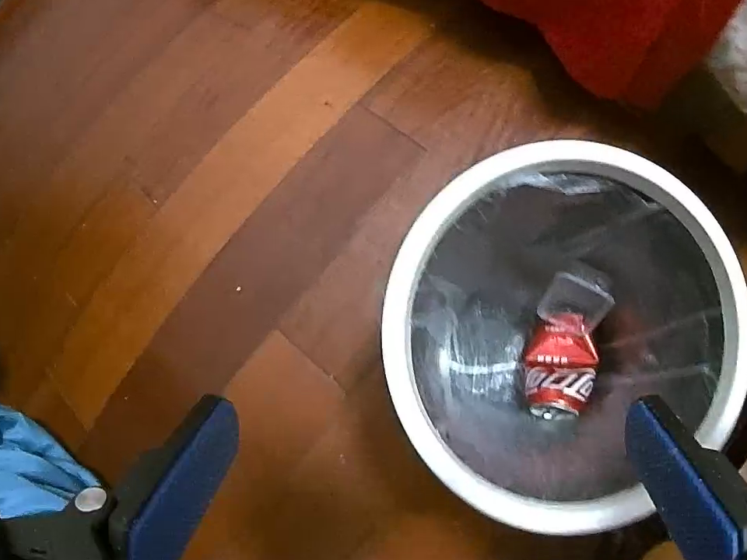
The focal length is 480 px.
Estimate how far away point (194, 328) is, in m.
0.55
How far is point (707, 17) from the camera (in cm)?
37.4
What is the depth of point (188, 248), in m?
0.58
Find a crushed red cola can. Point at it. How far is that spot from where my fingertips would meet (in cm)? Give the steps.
Where the fingertips would meet: at (427, 384), depth ~ 13.1 cm
Crushed red cola can: at (562, 355), depth ~ 47.8 cm
Forward = object depth - fingertip depth = 47.8 - 13.1 = 34.7 cm
Right of the fingertips ~ 14.0 cm
Down from the fingertips ~ 6.5 cm
Total distance = sqrt(forward**2 + right**2 + down**2) = sqrt(34.7**2 + 14.0**2 + 6.5**2) = 38.0 cm
